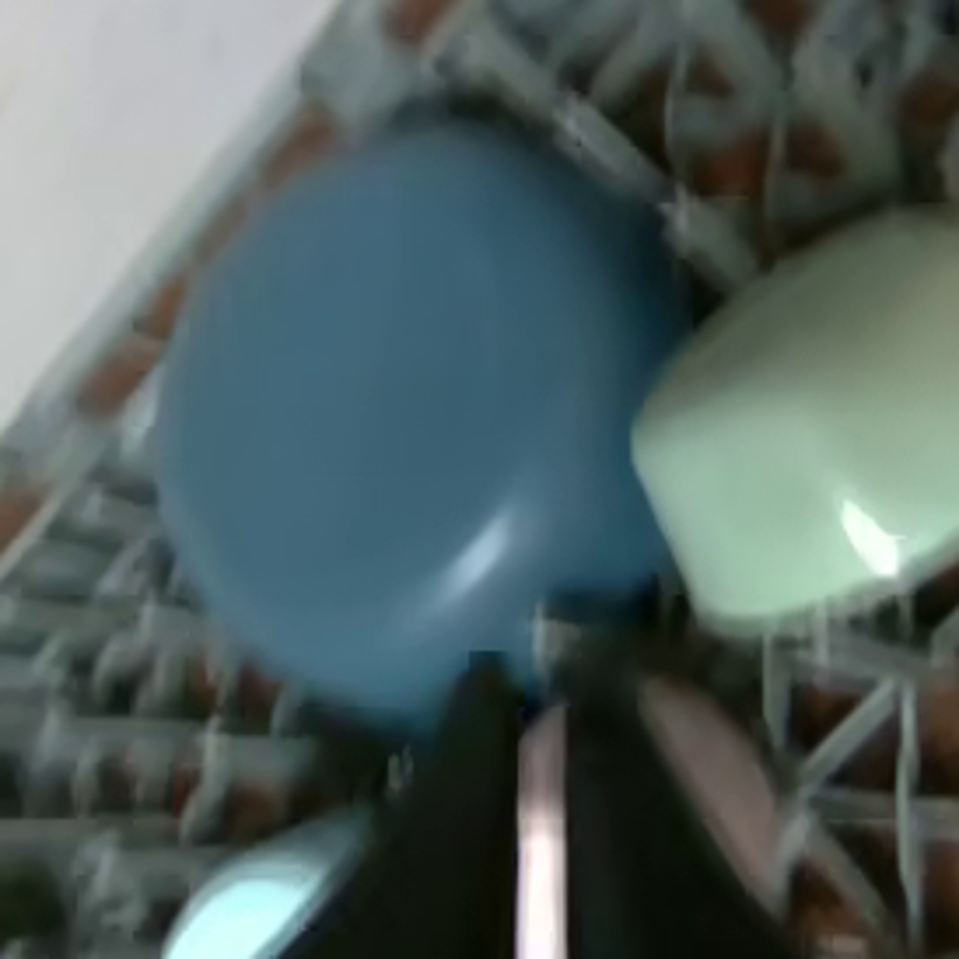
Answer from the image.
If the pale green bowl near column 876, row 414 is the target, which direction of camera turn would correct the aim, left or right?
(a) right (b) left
a
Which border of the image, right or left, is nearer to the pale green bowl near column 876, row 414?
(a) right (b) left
a
